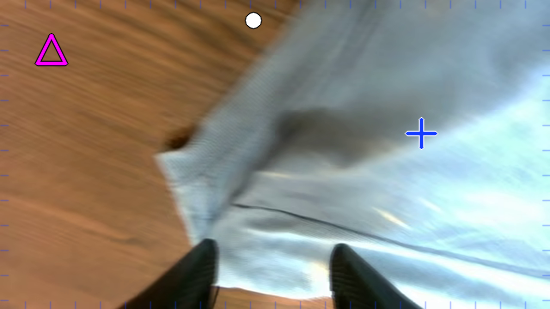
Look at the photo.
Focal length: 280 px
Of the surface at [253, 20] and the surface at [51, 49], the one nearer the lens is the surface at [253, 20].
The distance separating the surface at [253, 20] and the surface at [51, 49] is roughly 3.6 in.
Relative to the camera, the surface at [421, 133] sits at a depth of 4.3 in.
